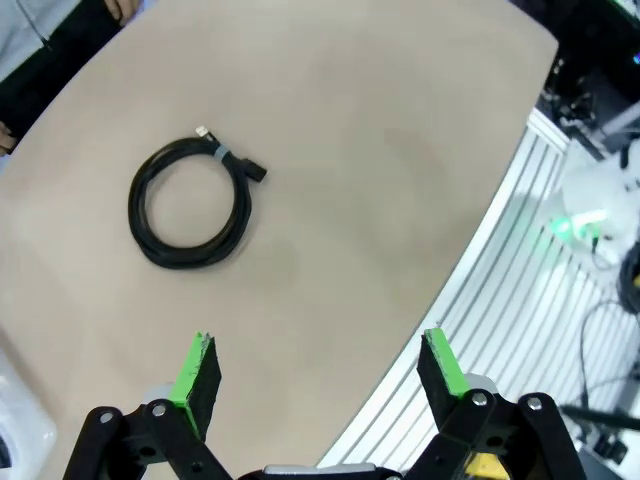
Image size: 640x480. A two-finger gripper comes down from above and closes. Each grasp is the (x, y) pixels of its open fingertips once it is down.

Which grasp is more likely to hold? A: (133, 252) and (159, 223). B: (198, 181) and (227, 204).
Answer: A

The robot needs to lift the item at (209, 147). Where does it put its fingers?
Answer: [[212, 174], [236, 144]]

